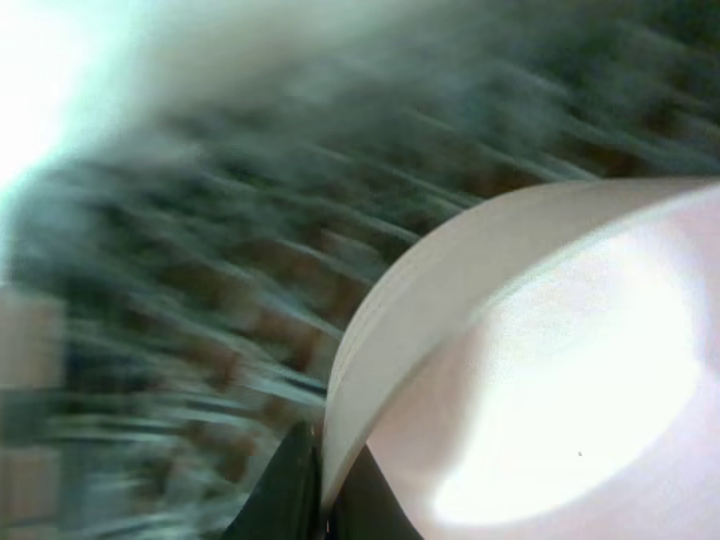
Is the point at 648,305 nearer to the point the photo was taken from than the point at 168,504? yep
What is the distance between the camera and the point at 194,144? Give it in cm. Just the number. 30.1
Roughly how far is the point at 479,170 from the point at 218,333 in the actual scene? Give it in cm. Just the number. 19.7
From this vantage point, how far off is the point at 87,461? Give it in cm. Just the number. 29.1
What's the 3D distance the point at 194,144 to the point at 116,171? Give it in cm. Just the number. 5.4
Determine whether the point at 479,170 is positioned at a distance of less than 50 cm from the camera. yep
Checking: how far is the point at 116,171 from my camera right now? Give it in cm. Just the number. 30.1
